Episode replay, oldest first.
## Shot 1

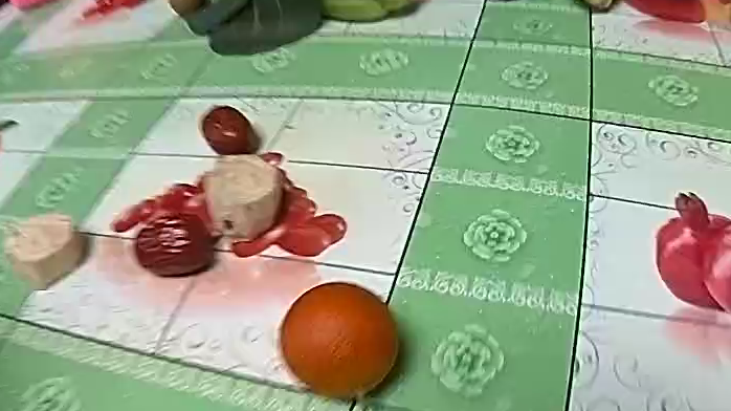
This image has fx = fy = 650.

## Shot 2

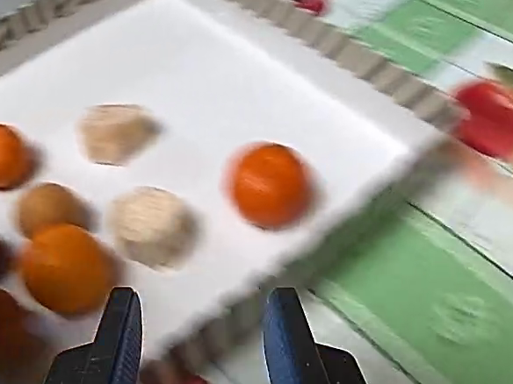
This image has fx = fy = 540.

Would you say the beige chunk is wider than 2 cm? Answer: Yes.
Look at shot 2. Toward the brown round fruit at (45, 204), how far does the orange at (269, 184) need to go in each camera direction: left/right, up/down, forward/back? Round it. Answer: Left by 9 cm; down by 1 cm; forward by 1 cm.
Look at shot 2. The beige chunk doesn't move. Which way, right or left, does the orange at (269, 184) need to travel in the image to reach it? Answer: Left.
